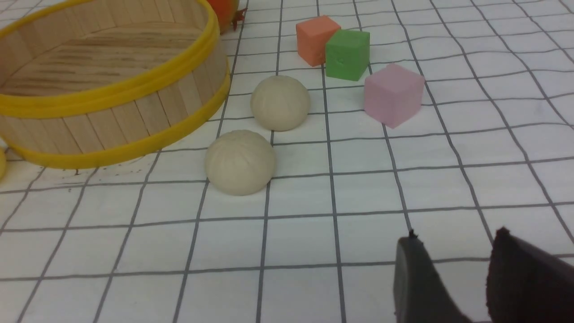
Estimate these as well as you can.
From where this photo was taken, how far away is the pink cube at (393, 85), in centimeters? Roughly is fine. Close to 32 cm.
Find the true width of the pink cube at (393, 85). Answer in centimeters. Roughly is fine. Roughly 5 cm.
